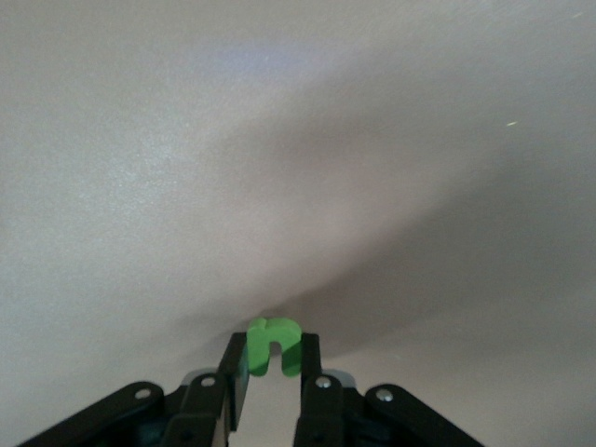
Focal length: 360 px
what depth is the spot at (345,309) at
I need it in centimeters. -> Close to 16.6 cm.
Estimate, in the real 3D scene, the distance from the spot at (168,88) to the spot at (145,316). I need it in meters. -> It comes to 0.103 m.
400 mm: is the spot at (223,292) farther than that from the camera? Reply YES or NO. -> NO
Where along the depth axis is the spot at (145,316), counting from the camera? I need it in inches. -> About 6.7 in from the camera.
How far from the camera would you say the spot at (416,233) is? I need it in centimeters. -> Approximately 15.7 cm.
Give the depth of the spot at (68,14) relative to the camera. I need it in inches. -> 5.6 in or so.
